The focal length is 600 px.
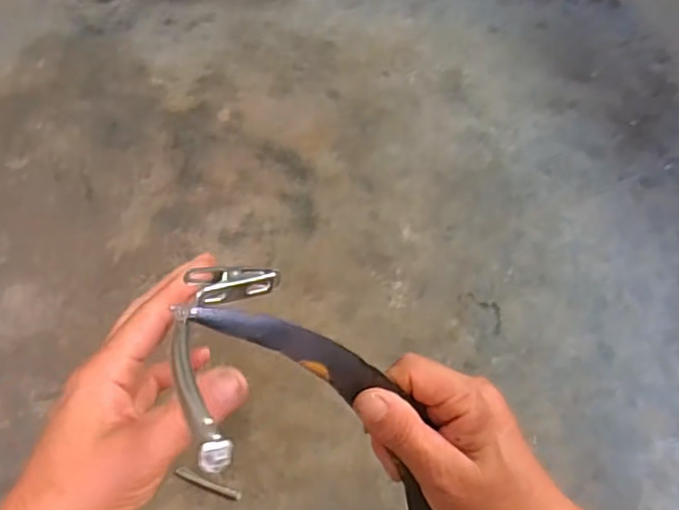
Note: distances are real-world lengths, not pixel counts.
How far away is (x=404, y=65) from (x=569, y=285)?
0.502 meters

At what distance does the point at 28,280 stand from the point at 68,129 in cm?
28.2

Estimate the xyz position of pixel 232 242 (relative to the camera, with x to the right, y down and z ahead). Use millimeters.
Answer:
(-154, -18, 861)

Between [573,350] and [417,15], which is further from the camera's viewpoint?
[417,15]

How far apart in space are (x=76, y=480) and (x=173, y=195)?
69.2 cm

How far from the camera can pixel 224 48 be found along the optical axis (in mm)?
1083

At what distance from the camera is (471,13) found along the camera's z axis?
47.05 inches

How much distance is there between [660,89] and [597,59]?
4.98 inches

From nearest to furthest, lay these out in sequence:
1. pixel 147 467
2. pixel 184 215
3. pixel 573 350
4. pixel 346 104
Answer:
pixel 147 467 < pixel 573 350 < pixel 184 215 < pixel 346 104

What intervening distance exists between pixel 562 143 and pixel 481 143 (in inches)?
5.50

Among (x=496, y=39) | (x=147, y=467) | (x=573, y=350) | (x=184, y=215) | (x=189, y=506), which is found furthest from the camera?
(x=496, y=39)

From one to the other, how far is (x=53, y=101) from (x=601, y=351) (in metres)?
0.915

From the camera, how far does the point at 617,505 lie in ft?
2.252

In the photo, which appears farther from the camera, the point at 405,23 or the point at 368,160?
the point at 405,23

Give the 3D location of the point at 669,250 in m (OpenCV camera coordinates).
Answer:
(0.492, -0.006, 0.899)

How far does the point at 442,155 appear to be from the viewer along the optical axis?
0.985m

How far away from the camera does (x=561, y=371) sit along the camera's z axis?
30.23 inches

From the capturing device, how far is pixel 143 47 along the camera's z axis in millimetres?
1067

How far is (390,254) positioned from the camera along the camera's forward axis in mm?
862

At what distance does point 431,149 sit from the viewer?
99.0cm

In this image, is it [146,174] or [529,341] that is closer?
[529,341]

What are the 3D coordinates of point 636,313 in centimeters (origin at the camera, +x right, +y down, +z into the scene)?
(41.1, 8.0, 83.2)

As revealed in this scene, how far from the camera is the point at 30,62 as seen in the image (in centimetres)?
103.3
